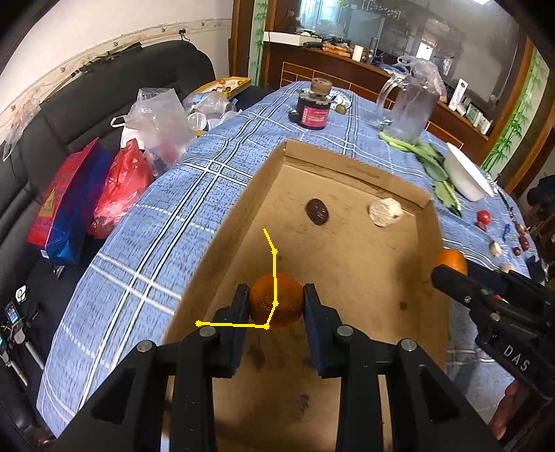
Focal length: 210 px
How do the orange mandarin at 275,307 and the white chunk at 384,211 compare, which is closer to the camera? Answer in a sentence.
Of the orange mandarin at 275,307 and the white chunk at 384,211, nearest the camera position is the orange mandarin.
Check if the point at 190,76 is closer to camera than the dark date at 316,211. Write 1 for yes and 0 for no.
0
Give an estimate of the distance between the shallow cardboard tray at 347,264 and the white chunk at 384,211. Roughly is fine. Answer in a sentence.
The white chunk at 384,211 lies at a distance from the shallow cardboard tray at 347,264 of about 7 cm.
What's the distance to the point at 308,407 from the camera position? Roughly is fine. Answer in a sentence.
The point at 308,407 appears at a camera distance of 12 cm.
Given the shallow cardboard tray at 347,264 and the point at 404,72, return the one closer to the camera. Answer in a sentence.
Between the shallow cardboard tray at 347,264 and the point at 404,72, the one closer to the camera is the shallow cardboard tray at 347,264.
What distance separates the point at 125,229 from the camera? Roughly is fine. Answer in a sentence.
The camera sees the point at 125,229 at a depth of 18 cm.
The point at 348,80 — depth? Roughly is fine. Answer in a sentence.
The camera sees the point at 348,80 at a depth of 74 cm.
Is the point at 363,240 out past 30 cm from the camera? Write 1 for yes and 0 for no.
0
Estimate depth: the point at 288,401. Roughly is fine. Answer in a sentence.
The point at 288,401 lies at roughly 12 cm from the camera.
